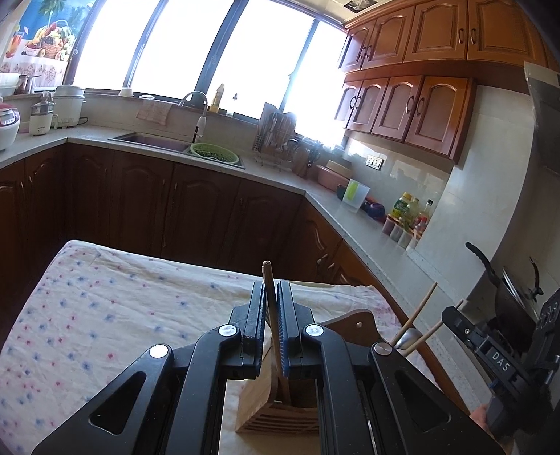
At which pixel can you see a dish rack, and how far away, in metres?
[276, 138], 1.398 metres

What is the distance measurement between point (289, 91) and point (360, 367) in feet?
6.356

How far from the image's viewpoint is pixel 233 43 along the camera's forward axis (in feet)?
4.335

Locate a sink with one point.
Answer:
[152,140]

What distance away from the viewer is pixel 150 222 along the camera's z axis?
1.098 metres

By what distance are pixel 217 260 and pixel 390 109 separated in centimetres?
136.3

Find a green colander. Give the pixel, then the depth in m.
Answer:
[214, 152], 1.246 m

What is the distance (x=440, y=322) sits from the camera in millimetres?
174

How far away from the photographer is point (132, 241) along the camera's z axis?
1.115m

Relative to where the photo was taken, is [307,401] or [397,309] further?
[397,309]

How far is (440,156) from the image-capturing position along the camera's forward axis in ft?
2.516

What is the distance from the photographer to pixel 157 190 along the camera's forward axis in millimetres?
1032

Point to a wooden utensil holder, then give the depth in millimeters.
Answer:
[268,403], 133 millimeters

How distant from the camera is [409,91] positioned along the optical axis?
0.887m

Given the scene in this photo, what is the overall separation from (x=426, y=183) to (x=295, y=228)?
81.6cm

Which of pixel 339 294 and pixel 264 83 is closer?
pixel 339 294

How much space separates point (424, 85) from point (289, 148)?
0.965 metres

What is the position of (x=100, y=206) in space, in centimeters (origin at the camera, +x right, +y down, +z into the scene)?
(-100.9, -12.6, 96.4)

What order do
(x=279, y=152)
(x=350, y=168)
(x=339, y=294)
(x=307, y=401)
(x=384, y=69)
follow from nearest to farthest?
(x=307, y=401) < (x=339, y=294) < (x=384, y=69) < (x=279, y=152) < (x=350, y=168)

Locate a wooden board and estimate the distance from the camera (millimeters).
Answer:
(356, 323), 185 millimeters

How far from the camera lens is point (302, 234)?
3.835 ft

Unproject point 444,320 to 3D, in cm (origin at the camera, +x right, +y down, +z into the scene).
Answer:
(17.1, 9.4, 16.9)

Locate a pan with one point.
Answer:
(512, 294)
